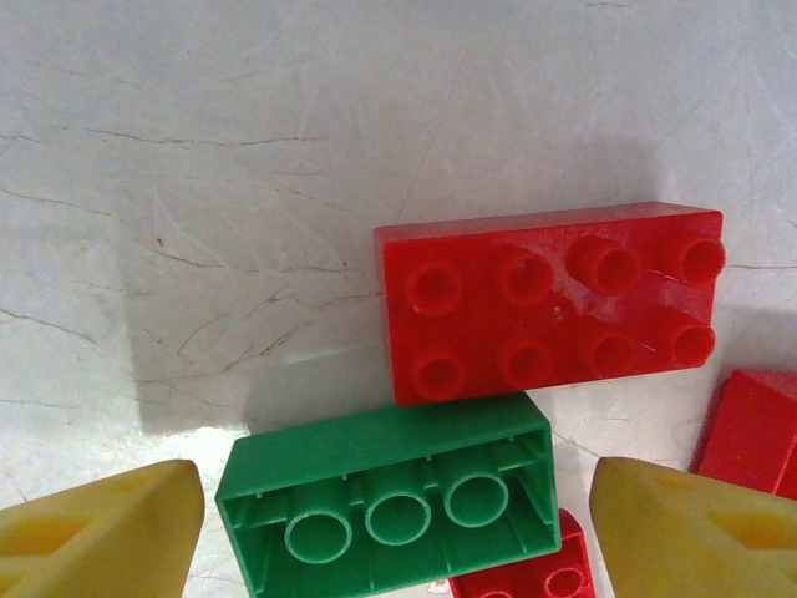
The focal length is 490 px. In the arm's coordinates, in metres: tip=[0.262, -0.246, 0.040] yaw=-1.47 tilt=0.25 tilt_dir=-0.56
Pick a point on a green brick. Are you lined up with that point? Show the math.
Green brick: at (386, 498)
Spot straight below the gripper: (394, 481)
Offset right in the image: about -0.001 m
Offset up in the image: about -0.003 m
Image right, in the arm's axes = (cos(yaw), sin(yaw)) = (cos(-1.47), sin(-1.47)) = (0.101, -0.995)
Image up, in the arm's axes = (-sin(yaw), cos(yaw)) = (0.995, 0.101)
Move = offset right * image right + offset up * image up = -0.001 * (0.101, -0.995) + (-0.003) * (0.995, 0.101) = (-0.003, 0.001) m
Target = tip + move = (0.262, -0.246) + (-0.003, 0.001) = (0.259, -0.245) m
Distance to move = sqrt((-0.003)^2 + 0.001^2) = 0.003 m
Lined up (within 0.02 m)? 0.003 < 0.02, so yes
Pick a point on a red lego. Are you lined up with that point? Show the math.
Red lego: at (507, 304)
Spot straight below the gripper: (394, 481)
Offset right in the image: about 0.022 m
Offset up in the image: about 0.034 m
Image right, in the arm's axes = (cos(yaw), sin(yaw)) = (cos(-1.47), sin(-1.47)) = (0.101, -0.995)
Image up, in the arm's axes = (-sin(yaw), cos(yaw)) = (0.995, 0.101)
Move = offset right * image right + offset up * image up = 0.022 * (0.101, -0.995) + 0.034 * (0.995, 0.101) = (0.036, -0.018) m
Target = tip + move = (0.262, -0.246) + (0.036, -0.018) = (0.298, -0.264) m
Distance to move = sqrt(0.036^2 + (-0.018)^2) = 0.040 m
Lined up (within 0.02 m)? 0.040 >= 0.02, so no
